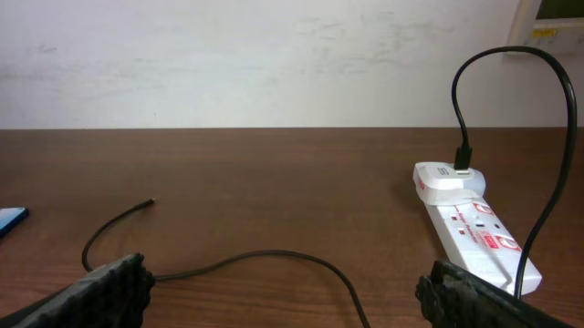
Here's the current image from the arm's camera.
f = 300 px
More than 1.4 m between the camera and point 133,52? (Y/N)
N

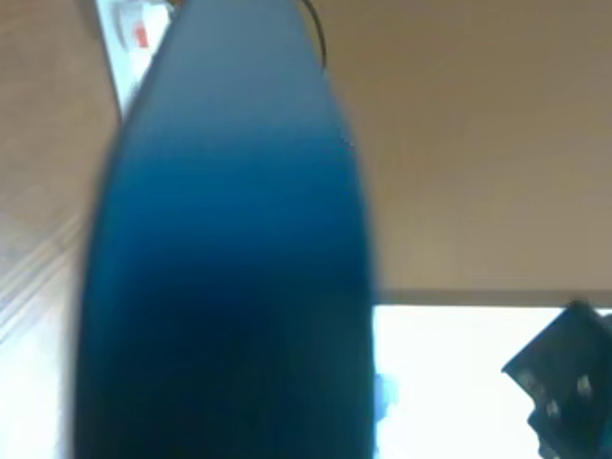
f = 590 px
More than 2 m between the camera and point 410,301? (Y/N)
N

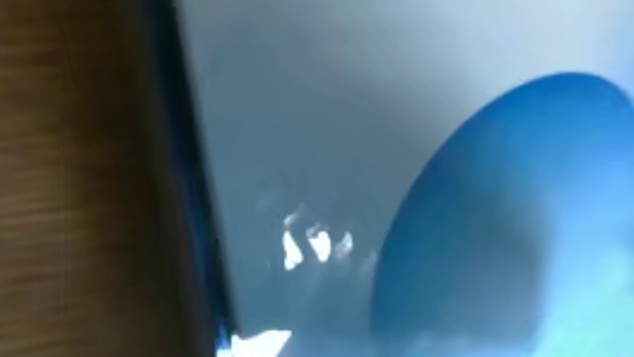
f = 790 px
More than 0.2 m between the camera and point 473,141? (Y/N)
N

